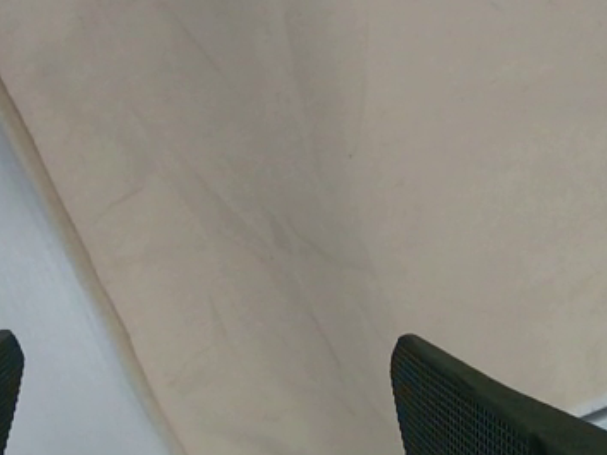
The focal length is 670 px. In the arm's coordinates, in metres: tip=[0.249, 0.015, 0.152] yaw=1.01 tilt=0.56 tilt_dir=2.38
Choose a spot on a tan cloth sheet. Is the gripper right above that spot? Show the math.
Tan cloth sheet: pixel (333, 98)
Spot straight below the gripper: (167, 209)
Gap right in the picture ~ 0.068 m
Gap up in the picture ~ 0.045 m
Picture right, in the arm's axes = (cos(yaw), sin(yaw)) = (cos(1.01), sin(1.01)) = (0.532, 0.847)
Picture up, in the arm's axes = (-sin(yaw), cos(yaw)) = (-0.847, 0.532)
Move = gap right * picture right + gap up * picture up = 0.068 * (0.532, 0.847) + 0.045 * (-0.847, 0.532) = (-0.002, 0.082) m
Target = tip + move = (0.249, 0.015) + (-0.002, 0.082) = (0.247, 0.097) m
Length of the move = sqrt((-0.002)**2 + 0.082**2) = 0.082 m
Lined up (within 0.02 m)? 0.082 >= 0.02, so no
